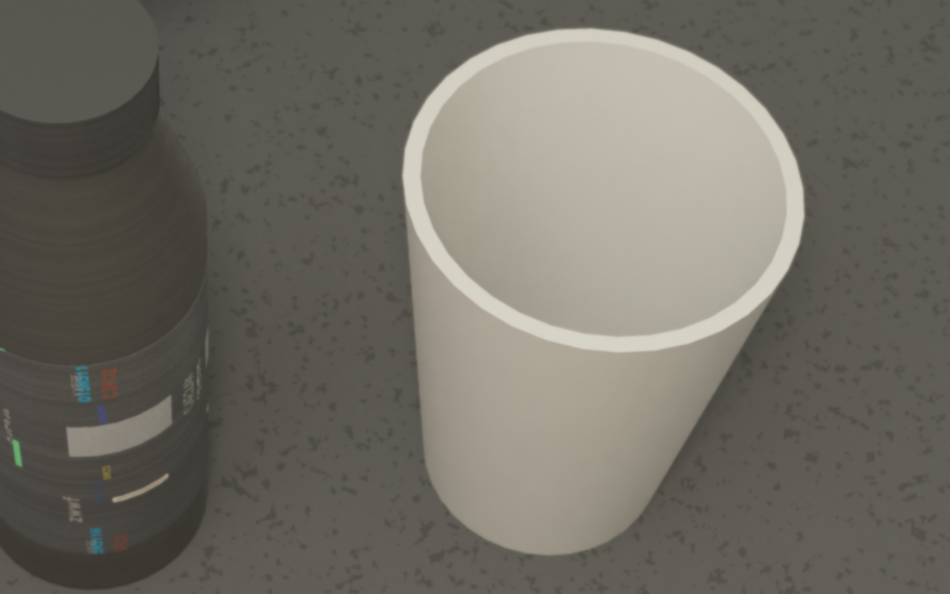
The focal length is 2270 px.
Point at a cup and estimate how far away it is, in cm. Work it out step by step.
Pixel: (584, 241)
Edges: (404, 185), (723, 376)
Apparent size = sqrt((723 - 404)^2 + (376 - 185)^2) = 372 px
Actual size: about 6.8 cm
Distance = focal length * actual size / apparent size = 2270 * 6.8 / 372 = 41.5 cm
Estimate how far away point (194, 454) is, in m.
0.429
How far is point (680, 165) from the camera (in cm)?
43.2
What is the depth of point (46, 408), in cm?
39.1
